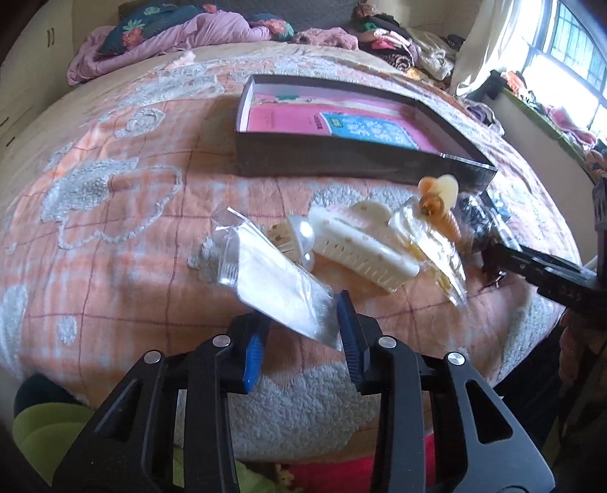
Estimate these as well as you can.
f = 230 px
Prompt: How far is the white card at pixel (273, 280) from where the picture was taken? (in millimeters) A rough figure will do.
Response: 95 mm, roughly.

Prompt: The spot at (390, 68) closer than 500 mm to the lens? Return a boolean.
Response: False

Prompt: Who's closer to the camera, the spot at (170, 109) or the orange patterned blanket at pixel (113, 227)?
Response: It looks like the orange patterned blanket at pixel (113, 227) is nearer.

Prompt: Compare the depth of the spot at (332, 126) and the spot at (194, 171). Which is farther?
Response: The farther one is the spot at (332, 126).

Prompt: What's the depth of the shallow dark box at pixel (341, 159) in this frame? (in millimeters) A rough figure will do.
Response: Estimated at 183 mm.

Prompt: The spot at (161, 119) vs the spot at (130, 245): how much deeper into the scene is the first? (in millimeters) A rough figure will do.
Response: Approximately 109 mm.

